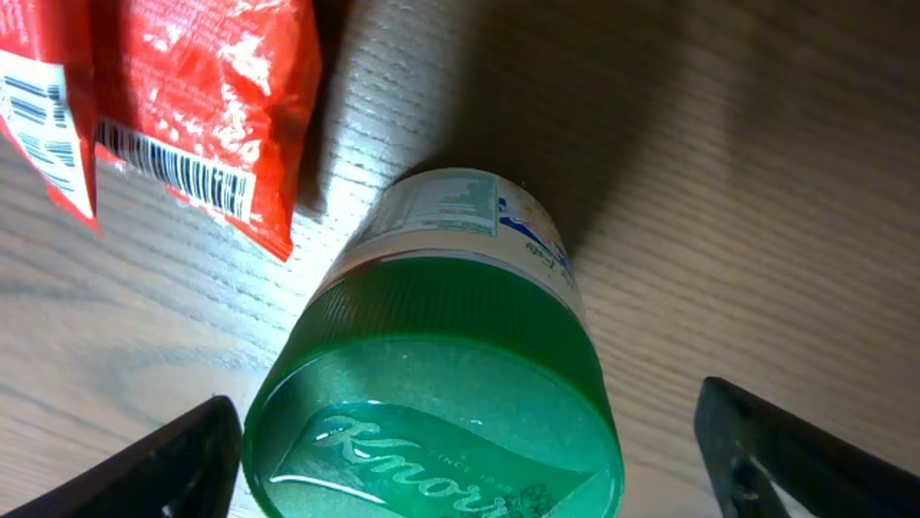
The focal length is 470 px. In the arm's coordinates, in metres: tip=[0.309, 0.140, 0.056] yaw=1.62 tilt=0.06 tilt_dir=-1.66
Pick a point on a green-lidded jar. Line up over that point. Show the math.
Green-lidded jar: at (429, 416)
Where the gripper would land: (454, 428)
Gap right in the image ≈ -0.003 m
Gap up in the image ≈ 0.017 m
Image right, in the arm's axes = (cos(yaw), sin(yaw)) = (cos(1.62), sin(1.62)) = (-0.049, 0.999)
Image up, in the arm's axes = (-sin(yaw), cos(yaw)) = (-0.999, -0.049)
Move = gap right × image right + gap up × image up = -0.003 × (-0.049, 0.999) + 0.017 × (-0.999, -0.049) = (-0.017, -0.004) m
Goal = tip + move = (0.309, 0.140) + (-0.017, -0.004) = (0.292, 0.136) m
Length of the move = √((-0.017)² + (-0.004)²) = 0.017 m
Lined up to begin with (within 0.02 m)? 0.017 < 0.02, so yes
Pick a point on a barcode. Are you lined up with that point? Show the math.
Barcode: at (206, 180)
Where the gripper would land: (454, 428)
Gap right in the image ≈ -0.065 m
Gap up in the image ≈ 0.039 m
Image right, in the arm's axes = (cos(yaw), sin(yaw)) = (cos(1.62), sin(1.62)) = (-0.049, 0.999)
Image up, in the arm's axes = (-sin(yaw), cos(yaw)) = (-0.999, -0.049)
Move = gap right × image right + gap up × image up = -0.065 × (-0.049, 0.999) + 0.039 × (-0.999, -0.049) = (-0.036, -0.067) m
Goal = tip + move = (0.309, 0.140) + (-0.036, -0.067) = (0.273, 0.073) m
Length of the move = √((-0.036)² + (-0.067)²) = 0.076 m
Lined up (within 0.02 m)? 0.076 ≥ 0.02, so no
